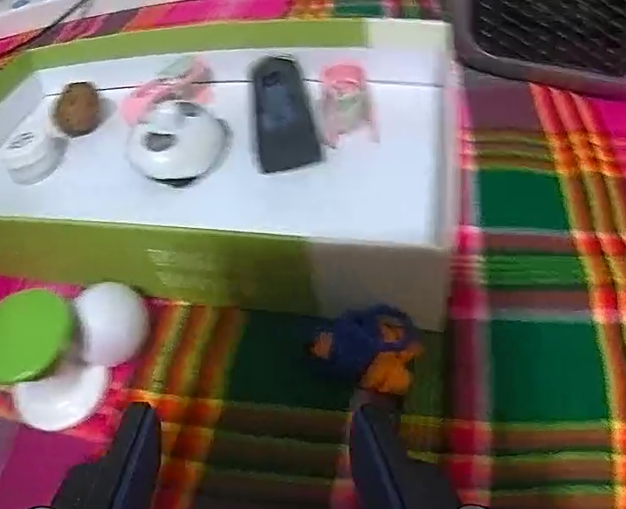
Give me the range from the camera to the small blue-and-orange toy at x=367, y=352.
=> About 137 mm.
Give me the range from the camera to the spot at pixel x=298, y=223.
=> About 194 mm.
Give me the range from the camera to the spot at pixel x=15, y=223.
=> About 160 mm.
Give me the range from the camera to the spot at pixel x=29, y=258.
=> About 176 mm.
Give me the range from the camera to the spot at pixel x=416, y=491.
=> About 85 mm.
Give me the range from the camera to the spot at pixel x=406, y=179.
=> About 205 mm.
